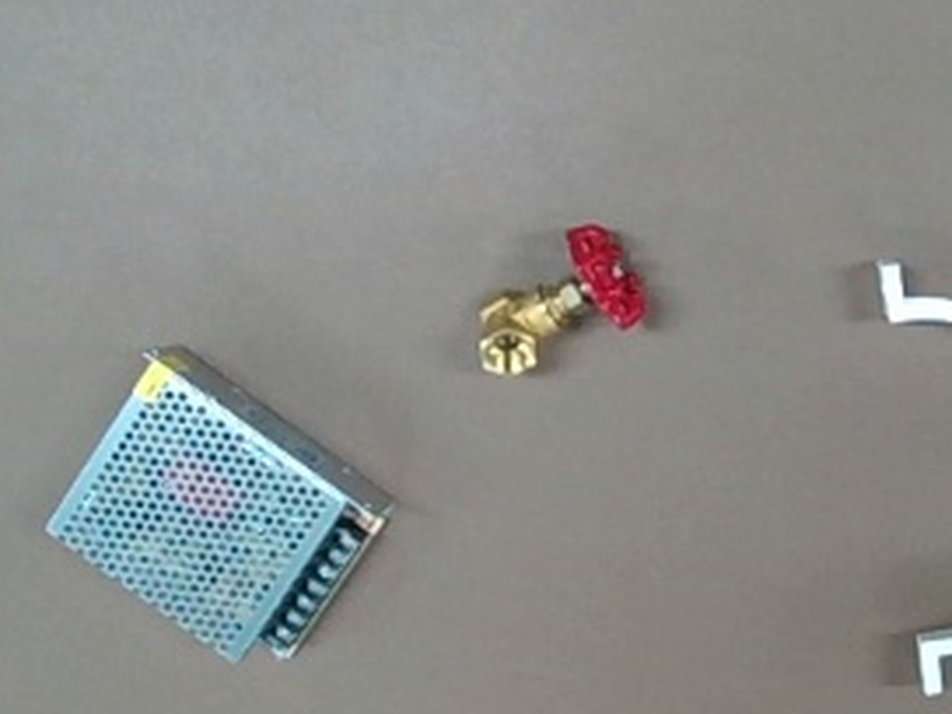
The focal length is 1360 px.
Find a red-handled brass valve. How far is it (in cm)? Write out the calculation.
Location: (526, 313)
Endpoints: (482, 328), (627, 267)
Size in pixels = sqrt((627 - 482)^2 + (328 - 267)^2) = 157 px
Actual size ≈ 7.1 cm
Distance from the camera = focal length * actual size / size in pixels = 1360 * 7.1 / 157 = 61.5 cm
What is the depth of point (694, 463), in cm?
63.8
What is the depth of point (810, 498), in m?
0.64
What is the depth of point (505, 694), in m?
0.66
